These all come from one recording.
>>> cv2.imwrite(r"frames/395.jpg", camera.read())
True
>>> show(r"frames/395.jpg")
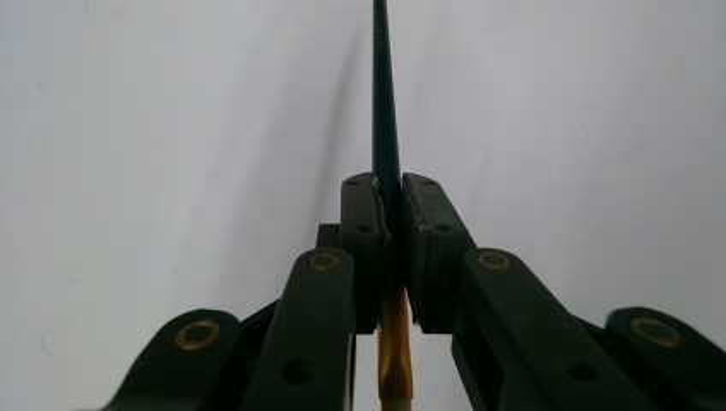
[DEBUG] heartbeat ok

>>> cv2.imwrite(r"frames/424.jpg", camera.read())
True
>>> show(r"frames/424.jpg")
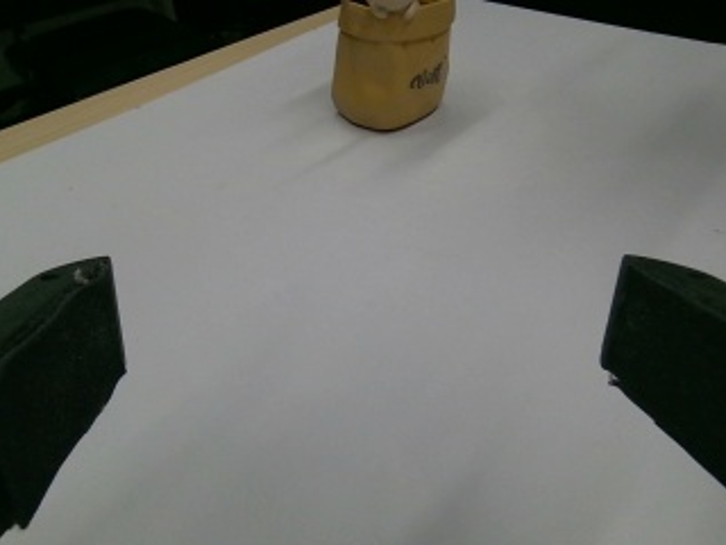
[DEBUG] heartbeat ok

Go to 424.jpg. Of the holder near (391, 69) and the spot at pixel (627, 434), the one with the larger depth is the holder near (391, 69).
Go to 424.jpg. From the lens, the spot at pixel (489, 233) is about 265 millimetres away.
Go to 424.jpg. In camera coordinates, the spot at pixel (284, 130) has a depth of 345 millimetres.
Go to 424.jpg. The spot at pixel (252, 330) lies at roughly 213 millimetres from the camera.
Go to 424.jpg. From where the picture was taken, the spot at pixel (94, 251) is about 249 millimetres away.
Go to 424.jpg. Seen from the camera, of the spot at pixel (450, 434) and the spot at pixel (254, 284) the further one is the spot at pixel (254, 284).
